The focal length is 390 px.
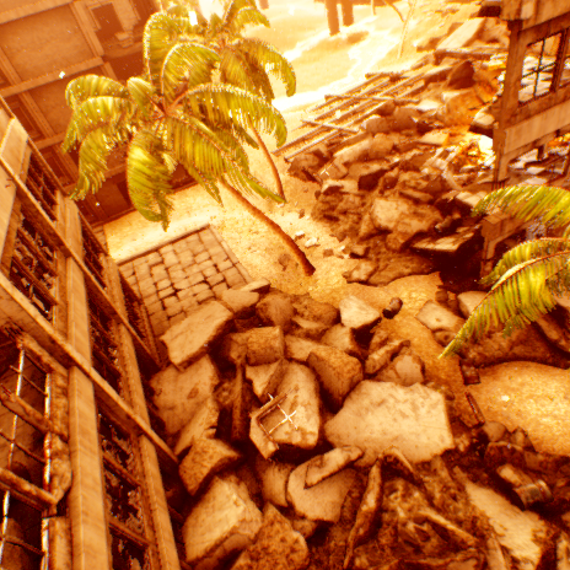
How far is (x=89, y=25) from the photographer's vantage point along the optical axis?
2425 cm

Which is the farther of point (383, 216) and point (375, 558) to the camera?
point (383, 216)

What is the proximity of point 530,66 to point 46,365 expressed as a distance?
56.5ft

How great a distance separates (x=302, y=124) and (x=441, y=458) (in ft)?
104

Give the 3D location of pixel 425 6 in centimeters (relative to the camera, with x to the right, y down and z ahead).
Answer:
(1992, -3891, 5671)

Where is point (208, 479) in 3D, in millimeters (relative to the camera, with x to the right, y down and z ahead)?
(-2080, 5353, 10576)

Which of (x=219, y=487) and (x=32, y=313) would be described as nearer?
(x=32, y=313)

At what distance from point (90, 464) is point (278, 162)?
27613 millimetres

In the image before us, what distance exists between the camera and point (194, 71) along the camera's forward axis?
20566mm

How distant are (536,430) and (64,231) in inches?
652

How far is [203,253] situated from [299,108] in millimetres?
29183

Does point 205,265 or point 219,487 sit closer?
point 219,487

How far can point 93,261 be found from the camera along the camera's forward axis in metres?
16.1

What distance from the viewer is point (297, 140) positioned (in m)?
32.8

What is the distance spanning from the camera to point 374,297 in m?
16.9

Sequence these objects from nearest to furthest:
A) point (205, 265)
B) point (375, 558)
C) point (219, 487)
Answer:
point (375, 558), point (219, 487), point (205, 265)

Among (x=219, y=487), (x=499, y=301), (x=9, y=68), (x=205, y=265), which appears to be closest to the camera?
(x=499, y=301)

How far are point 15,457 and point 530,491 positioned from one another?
11.7 metres

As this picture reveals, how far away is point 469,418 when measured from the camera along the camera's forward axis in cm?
1274

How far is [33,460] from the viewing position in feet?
23.1

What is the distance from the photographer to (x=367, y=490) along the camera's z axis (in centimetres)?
996

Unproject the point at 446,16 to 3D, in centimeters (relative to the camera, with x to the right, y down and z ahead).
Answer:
(2073, -3405, 5128)

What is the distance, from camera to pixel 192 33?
817 inches
